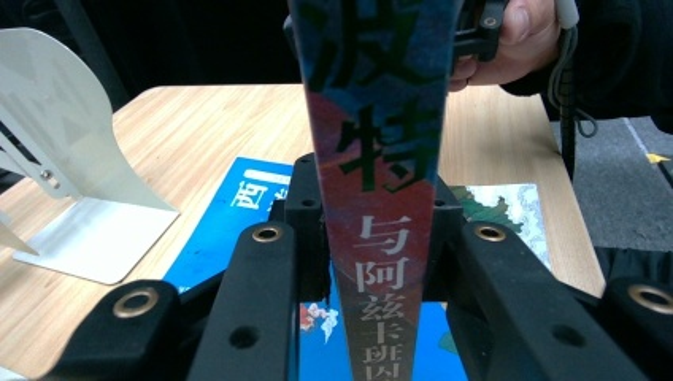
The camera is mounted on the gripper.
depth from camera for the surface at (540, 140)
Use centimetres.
34.4 cm
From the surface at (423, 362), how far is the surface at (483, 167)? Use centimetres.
20.8 cm
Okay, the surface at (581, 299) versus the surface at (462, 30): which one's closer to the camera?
the surface at (581, 299)
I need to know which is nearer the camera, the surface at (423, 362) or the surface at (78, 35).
the surface at (423, 362)
